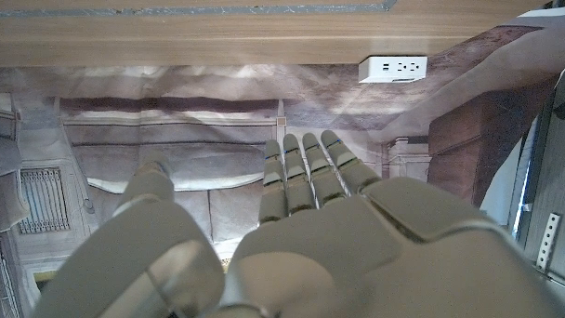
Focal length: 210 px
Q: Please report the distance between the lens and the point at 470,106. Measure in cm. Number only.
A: 54
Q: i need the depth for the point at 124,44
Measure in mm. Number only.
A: 413
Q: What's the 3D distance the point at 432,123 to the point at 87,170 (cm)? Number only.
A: 93
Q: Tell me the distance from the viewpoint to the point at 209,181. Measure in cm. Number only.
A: 56
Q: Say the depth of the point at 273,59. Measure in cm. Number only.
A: 51
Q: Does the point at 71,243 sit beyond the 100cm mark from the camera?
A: no
